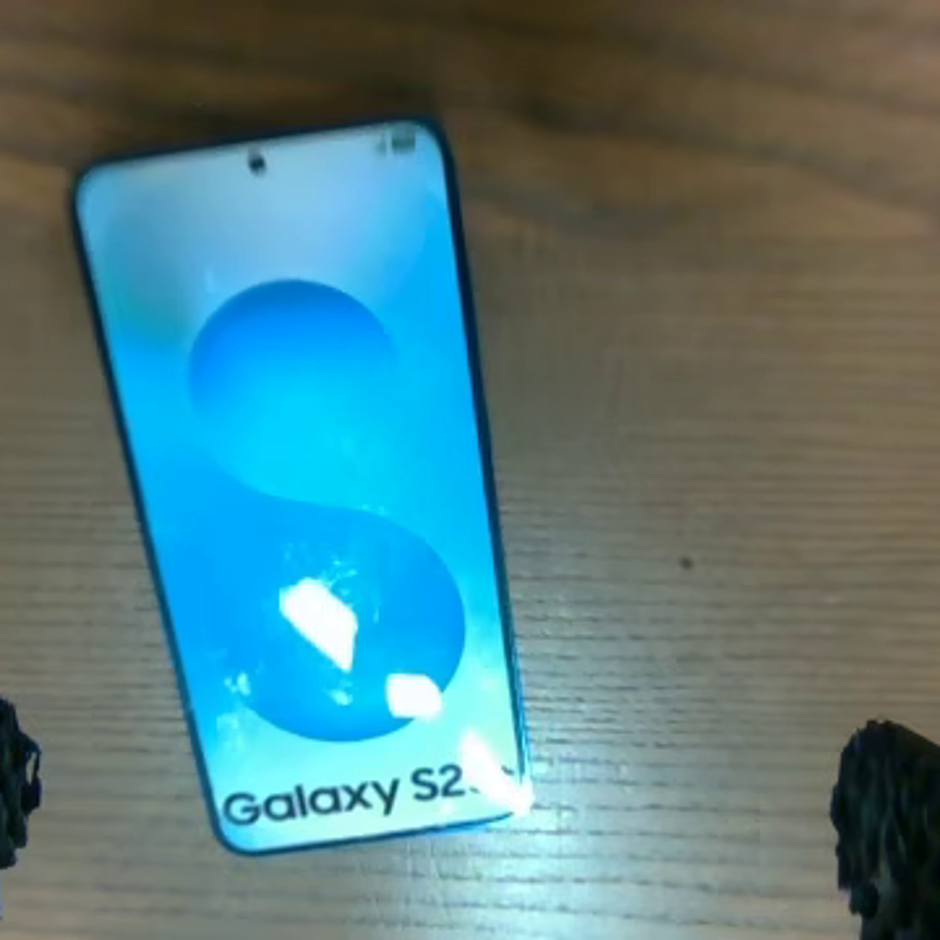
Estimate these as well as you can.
Q1. Work out how the tool tip must move in its own frame to touch the phone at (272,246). A rough figure will do.
A1. 3cm left / 4cm up / 10cm forward

